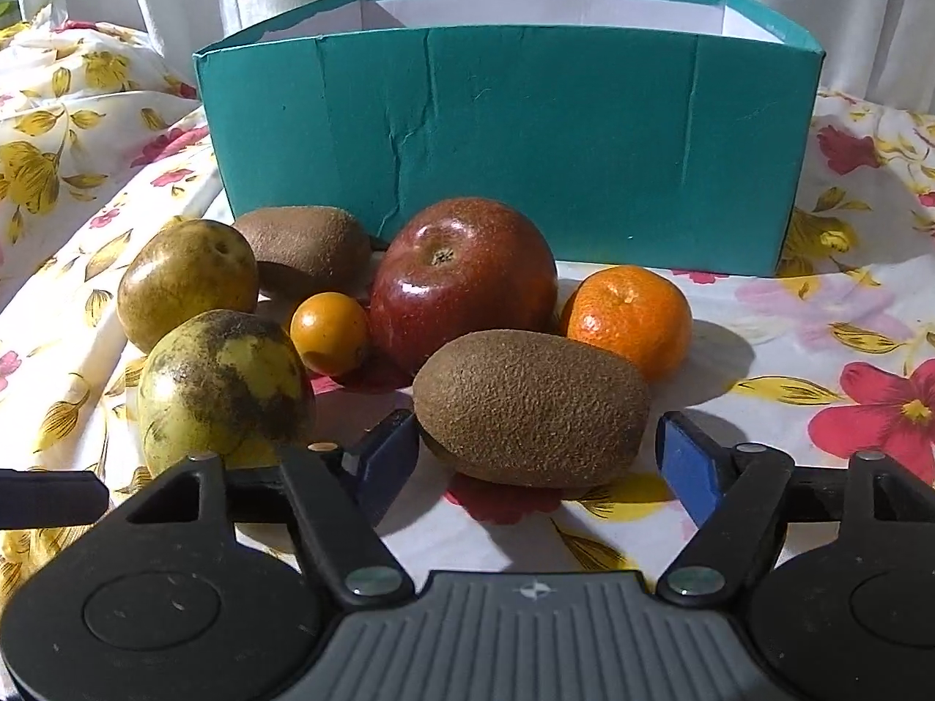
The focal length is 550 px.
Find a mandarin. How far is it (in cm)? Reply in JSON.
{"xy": [627, 317], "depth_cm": 17.6}
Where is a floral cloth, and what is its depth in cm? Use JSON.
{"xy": [931, 310], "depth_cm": 22.1}
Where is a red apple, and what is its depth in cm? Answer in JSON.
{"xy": [462, 280], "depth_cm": 17.2}
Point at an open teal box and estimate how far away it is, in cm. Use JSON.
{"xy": [514, 141], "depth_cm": 21.8}
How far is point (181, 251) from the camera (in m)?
0.171
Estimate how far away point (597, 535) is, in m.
0.148
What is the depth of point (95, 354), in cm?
19.5
